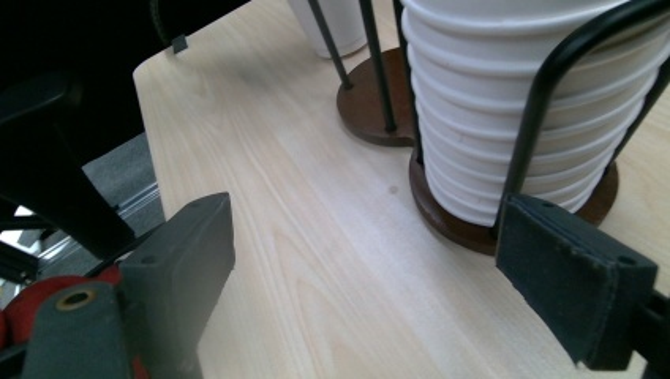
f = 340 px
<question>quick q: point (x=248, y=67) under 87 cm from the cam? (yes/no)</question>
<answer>yes</answer>
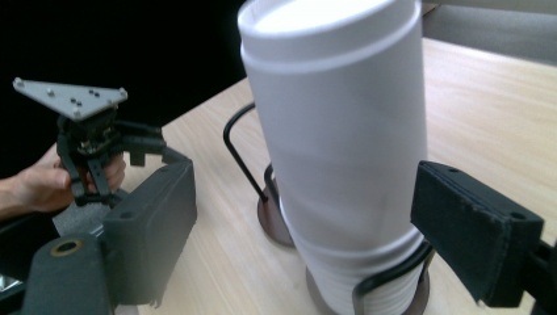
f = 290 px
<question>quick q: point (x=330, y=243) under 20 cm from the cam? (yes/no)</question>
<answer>yes</answer>
